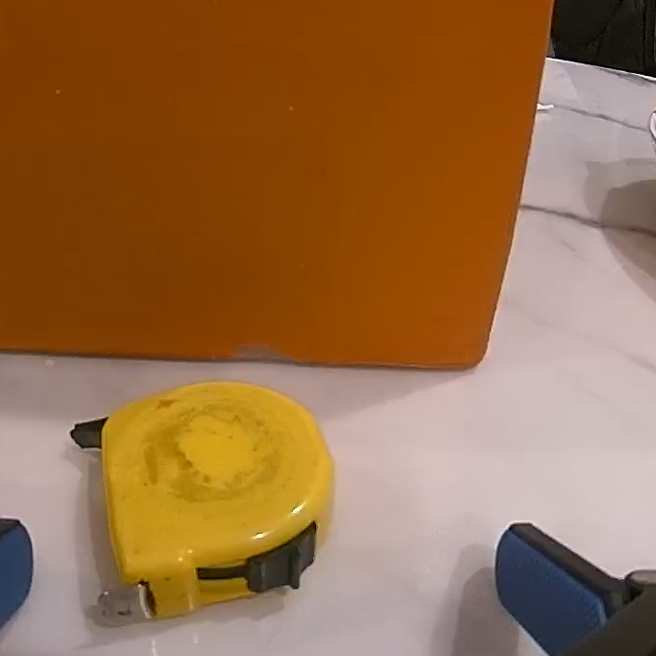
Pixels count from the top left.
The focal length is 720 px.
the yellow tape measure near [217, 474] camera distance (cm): 14.7
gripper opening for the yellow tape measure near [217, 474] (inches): 1.8
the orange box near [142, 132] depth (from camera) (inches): 6.4
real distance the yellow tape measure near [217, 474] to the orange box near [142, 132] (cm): 8.1
